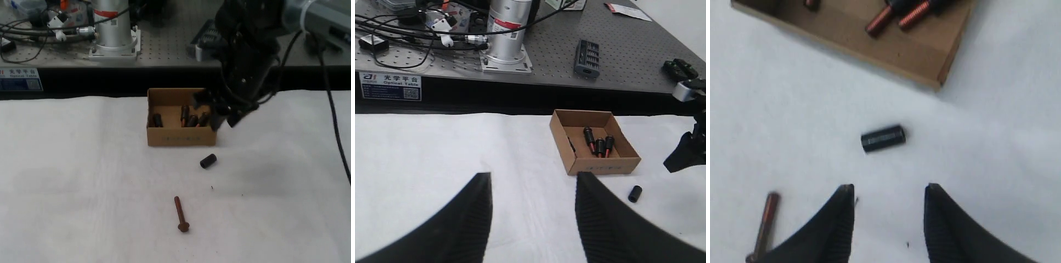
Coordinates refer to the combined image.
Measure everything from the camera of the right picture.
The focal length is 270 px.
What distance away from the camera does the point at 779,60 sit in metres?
0.234

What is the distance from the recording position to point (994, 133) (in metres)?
0.220

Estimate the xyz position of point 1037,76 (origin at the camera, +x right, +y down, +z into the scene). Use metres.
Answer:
(0.116, -0.034, 0.212)

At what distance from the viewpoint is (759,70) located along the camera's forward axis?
237 millimetres

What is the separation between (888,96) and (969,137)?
76 millimetres

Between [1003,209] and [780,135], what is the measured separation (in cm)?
20.1

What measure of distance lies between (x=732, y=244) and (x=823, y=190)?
105 millimetres

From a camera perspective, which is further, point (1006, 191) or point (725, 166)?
point (725, 166)

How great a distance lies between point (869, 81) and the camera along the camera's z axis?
0.227 m

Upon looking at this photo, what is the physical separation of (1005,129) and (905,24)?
0.117m

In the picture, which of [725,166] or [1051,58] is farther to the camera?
[725,166]

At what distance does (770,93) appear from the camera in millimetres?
238

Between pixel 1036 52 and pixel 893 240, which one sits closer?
pixel 1036 52

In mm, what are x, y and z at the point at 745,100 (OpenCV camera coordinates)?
(-127, -18, 241)

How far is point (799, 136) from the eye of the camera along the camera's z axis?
23.8 centimetres

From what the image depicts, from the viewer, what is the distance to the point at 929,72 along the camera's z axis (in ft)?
0.726

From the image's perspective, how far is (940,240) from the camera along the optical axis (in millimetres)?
92

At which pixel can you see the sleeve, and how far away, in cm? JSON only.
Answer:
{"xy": [883, 138], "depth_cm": 22.4}
